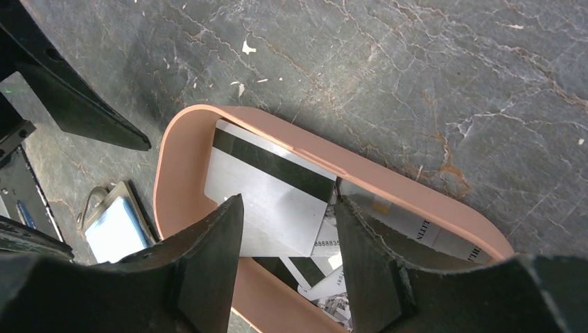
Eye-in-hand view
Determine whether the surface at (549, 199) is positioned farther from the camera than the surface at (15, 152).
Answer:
Nope
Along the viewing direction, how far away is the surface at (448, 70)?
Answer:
I'd say 13.1 cm.
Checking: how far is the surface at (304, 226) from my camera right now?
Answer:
Depth: 16.4 cm.
